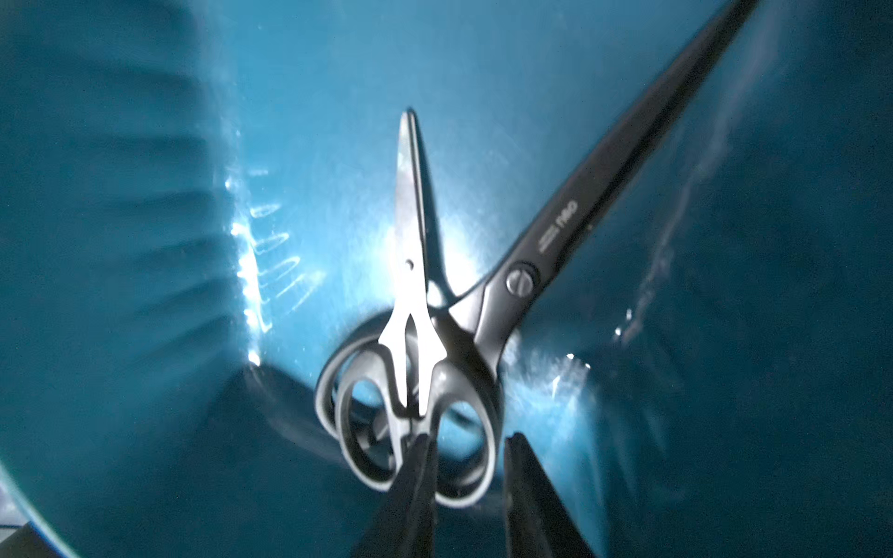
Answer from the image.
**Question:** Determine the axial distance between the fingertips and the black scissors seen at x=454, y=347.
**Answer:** 1.9cm

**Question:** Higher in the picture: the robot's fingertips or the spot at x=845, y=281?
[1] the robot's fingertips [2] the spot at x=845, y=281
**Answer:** 2

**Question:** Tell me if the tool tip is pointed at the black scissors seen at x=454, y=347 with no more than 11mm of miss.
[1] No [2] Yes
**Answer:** 1

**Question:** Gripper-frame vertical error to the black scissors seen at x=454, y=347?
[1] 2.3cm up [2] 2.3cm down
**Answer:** 1

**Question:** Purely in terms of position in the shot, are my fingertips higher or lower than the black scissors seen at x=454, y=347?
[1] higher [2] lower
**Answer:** 2

